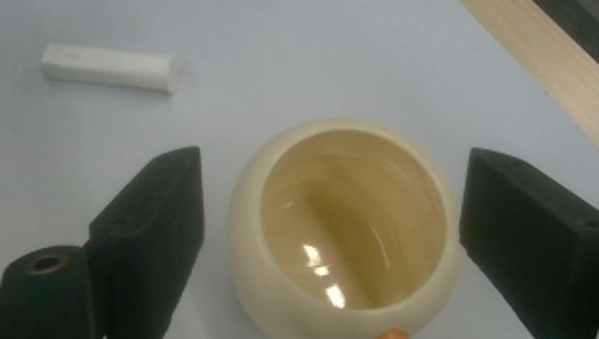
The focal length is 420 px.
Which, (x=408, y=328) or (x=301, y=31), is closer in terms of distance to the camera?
(x=408, y=328)

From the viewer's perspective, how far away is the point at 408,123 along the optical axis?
0.323m

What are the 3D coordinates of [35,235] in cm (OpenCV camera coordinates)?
(-16.0, 4.0, 25.5)

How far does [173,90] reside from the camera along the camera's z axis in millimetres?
308

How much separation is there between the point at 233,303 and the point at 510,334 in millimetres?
171

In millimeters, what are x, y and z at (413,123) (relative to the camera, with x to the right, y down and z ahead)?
(88, -36, 324)

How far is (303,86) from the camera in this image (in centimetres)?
32.6

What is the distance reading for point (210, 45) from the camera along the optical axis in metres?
0.332

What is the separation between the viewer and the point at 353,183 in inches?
9.04

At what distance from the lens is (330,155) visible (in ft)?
0.701

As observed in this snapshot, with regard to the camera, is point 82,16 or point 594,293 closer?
point 594,293

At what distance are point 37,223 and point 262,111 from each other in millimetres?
163

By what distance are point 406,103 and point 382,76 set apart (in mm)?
30

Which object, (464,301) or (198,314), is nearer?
(198,314)

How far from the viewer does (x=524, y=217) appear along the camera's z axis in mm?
80

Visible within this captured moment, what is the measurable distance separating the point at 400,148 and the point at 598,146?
236mm

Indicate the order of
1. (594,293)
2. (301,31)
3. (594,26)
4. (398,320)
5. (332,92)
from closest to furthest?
(594,293) < (398,320) < (332,92) < (301,31) < (594,26)

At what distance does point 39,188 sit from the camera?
0.875 feet

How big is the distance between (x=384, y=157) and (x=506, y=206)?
0.403 ft

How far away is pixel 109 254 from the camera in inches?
2.59

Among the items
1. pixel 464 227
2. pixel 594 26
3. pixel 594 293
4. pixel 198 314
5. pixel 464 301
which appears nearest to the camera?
pixel 594 293

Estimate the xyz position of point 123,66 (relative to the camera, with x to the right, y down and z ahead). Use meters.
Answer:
(-0.123, -0.072, 0.288)

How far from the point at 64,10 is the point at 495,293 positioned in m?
0.381
